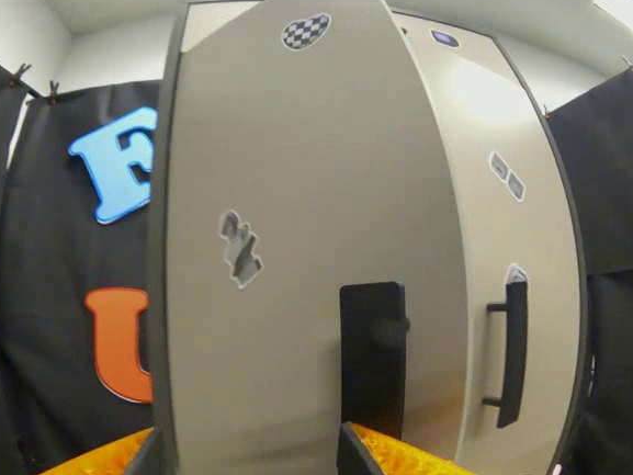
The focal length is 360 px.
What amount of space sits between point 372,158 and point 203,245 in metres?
0.164

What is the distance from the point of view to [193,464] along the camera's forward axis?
249mm

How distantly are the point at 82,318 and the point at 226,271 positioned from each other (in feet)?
2.414

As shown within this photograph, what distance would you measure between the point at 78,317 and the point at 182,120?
71.7 centimetres

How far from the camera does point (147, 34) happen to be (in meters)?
1.584

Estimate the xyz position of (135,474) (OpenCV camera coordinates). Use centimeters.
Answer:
(-5.7, 8.7, 7.8)

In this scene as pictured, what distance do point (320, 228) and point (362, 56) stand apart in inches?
5.86

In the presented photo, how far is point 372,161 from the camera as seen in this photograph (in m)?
0.211

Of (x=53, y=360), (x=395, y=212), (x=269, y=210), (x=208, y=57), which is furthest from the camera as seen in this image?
(x=53, y=360)

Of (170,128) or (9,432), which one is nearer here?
(170,128)

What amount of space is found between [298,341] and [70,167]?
3.311 feet

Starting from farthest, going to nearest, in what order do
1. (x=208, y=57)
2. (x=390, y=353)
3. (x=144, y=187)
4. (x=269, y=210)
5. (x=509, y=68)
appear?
1. (x=144, y=187)
2. (x=509, y=68)
3. (x=208, y=57)
4. (x=269, y=210)
5. (x=390, y=353)

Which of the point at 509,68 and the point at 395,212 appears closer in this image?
the point at 395,212

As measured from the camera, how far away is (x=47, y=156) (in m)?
0.827

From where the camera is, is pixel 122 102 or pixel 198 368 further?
pixel 122 102

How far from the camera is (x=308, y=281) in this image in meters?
0.222

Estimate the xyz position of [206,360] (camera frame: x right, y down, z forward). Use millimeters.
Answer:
(-89, 115, 262)

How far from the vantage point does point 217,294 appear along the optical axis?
0.879 ft

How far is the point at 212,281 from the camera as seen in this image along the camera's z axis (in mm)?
274

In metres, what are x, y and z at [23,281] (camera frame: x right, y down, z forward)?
(-0.779, 0.110, 0.695)

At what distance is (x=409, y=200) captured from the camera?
192 mm

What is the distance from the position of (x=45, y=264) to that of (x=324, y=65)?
2.992 feet

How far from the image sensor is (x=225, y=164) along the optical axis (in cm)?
29.0
